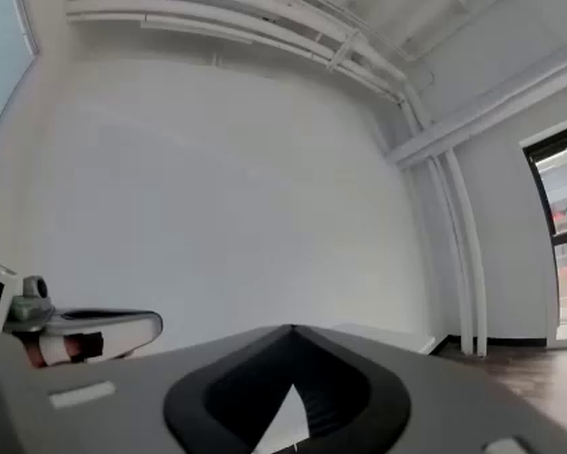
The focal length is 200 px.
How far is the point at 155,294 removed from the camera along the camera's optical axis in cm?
79.9

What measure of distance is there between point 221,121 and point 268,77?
66.9 centimetres

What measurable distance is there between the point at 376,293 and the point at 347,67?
1.848 m

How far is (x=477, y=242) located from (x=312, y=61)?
2.344 metres

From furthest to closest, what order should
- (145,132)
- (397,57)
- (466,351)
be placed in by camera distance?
(397,57), (466,351), (145,132)

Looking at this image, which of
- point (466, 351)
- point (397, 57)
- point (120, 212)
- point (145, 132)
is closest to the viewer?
point (120, 212)

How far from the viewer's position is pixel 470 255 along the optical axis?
4.351ft

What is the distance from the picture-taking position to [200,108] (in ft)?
3.656

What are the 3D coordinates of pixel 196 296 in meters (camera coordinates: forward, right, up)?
(0.874, -0.402, -0.317)

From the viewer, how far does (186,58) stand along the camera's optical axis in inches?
45.58

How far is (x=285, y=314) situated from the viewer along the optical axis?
1021 millimetres

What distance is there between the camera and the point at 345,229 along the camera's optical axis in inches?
52.74

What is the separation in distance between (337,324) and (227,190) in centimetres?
101.2

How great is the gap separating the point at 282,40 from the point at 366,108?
115.3 cm

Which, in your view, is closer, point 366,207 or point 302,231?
point 302,231

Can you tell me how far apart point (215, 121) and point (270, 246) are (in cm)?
82.6

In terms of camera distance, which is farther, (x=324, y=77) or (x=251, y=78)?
(x=324, y=77)

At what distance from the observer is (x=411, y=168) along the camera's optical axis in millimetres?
1931

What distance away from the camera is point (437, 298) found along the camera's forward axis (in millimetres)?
1649

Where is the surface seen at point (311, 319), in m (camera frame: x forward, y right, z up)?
(1.072, 0.151, -0.519)

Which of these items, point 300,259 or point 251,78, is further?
point 251,78

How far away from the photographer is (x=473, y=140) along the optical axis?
1.300 meters

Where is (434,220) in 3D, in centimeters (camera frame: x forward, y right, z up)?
(173.8, 151.8, 6.4)
